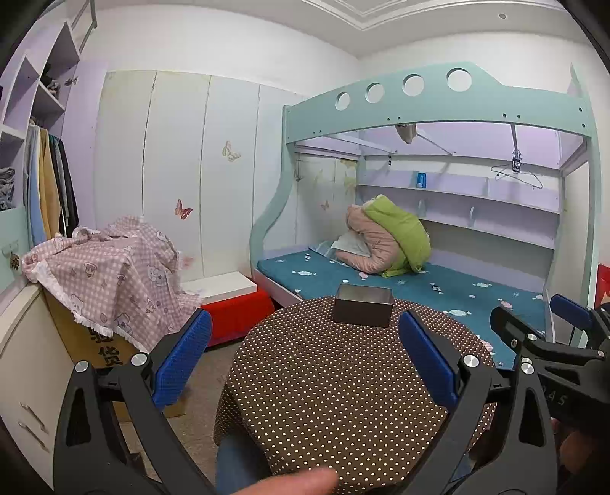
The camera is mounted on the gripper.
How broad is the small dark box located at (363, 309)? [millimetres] About 144 millimetres
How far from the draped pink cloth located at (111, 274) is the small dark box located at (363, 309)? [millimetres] About 779 millimetres
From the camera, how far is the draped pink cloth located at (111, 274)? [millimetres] About 565 millimetres
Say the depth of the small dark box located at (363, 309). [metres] About 0.537 metres
